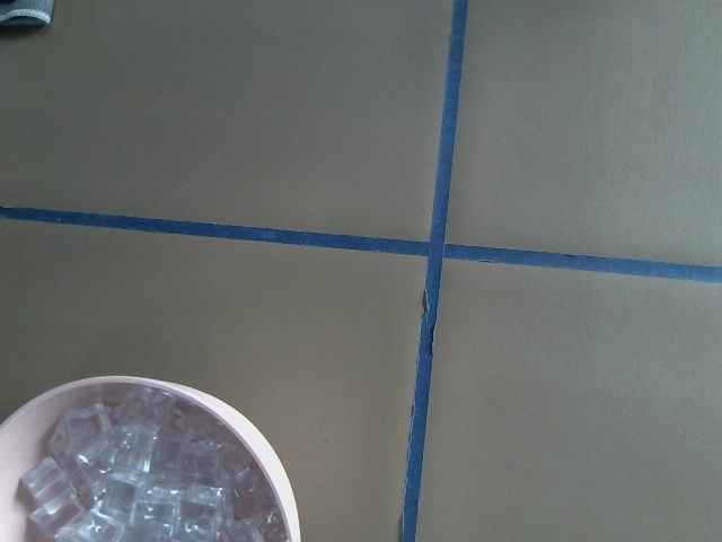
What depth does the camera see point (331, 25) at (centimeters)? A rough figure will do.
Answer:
39 centimeters.
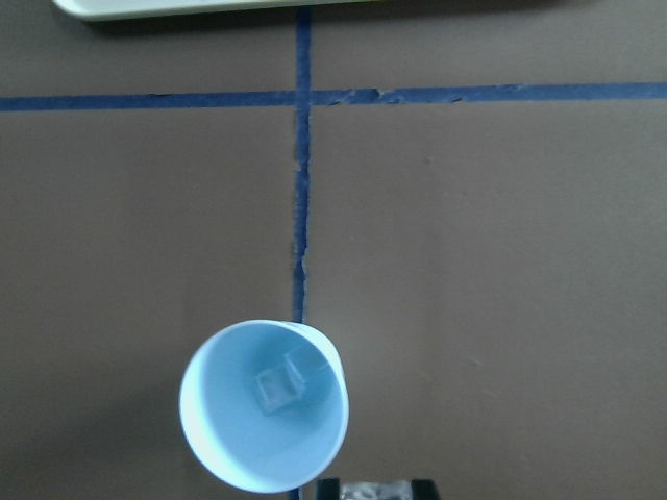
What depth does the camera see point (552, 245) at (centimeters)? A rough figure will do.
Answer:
29 centimeters.
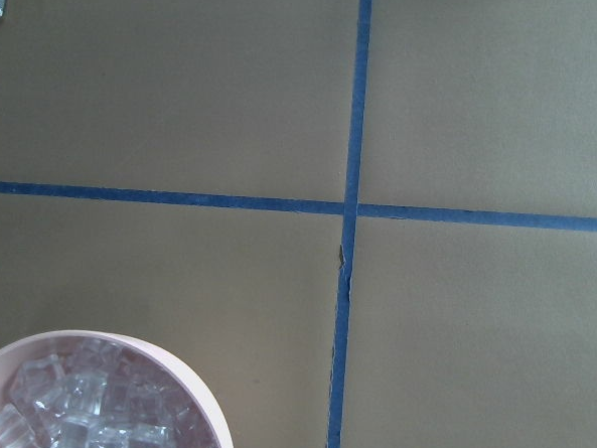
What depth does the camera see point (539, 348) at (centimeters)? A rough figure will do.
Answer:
35 centimeters.
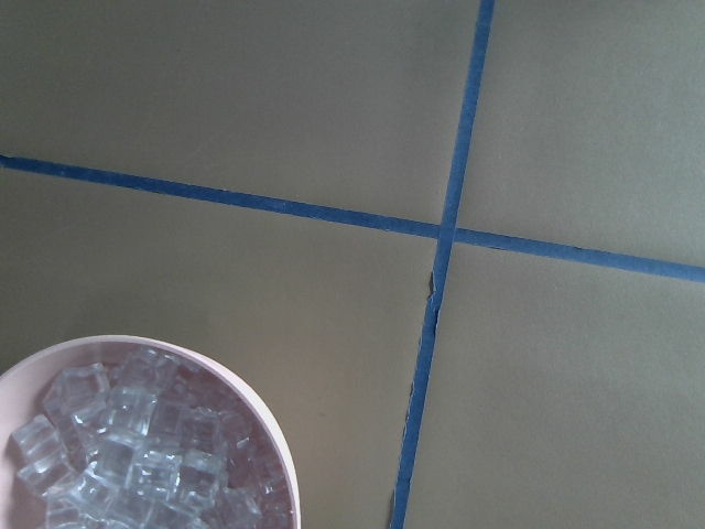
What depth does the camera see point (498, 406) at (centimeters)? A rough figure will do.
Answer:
35 centimeters.
